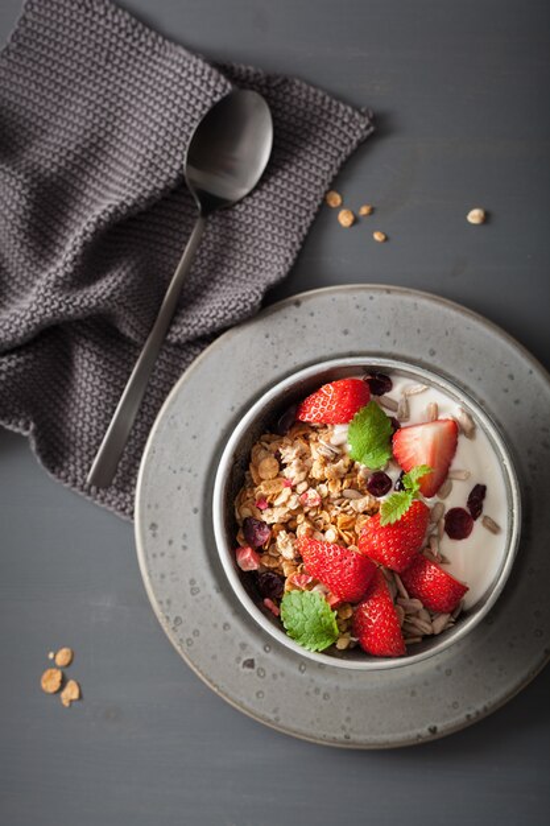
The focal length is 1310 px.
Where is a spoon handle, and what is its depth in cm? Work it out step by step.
Location: (141, 371)
Opposite edges: (96, 484), (202, 215)
Span in pixels = sqrt((202 - 96)**2 + (484 - 215)**2) = 289 px
Real span ~ 13.5 cm
Distance = focal length * real span / span in pixels = 1310 * 13.5 / 289 = 61.2 cm
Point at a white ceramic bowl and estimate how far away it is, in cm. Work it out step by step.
Location: (271, 417)
Opposite edges: (242, 420), (492, 604)
Span in pixels = sqrt((492 - 242)**2 + (604 - 420)**2) = 310 px
Real span ~ 13.2 cm
Distance = focal length * real span / span in pixels = 1310 * 13.2 / 310 = 55.8 cm
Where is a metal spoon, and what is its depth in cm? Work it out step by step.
Location: (213, 189)
Opposite edges: (98, 486), (252, 94)
Span in pixels = sqrt((252 - 98)**2 + (486 - 94)**2) = 421 px
Real span ~ 19.8 cm
Distance = focal length * real span / span in pixels = 1310 * 19.8 / 421 = 61.6 cm
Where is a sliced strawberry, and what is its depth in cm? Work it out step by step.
Location: (379, 622)
Opposite edges: (376, 571), (383, 656)
Span in pixels = sqrt((383 - 376)**2 + (656 - 571)**2) = 85 px
Real span ~ 3.5 cm
Distance = focal length * real span / span in pixels = 1310 * 3.5 / 85 = 53.9 cm
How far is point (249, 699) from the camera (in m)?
0.59
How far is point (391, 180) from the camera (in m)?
0.63
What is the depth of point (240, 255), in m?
0.63
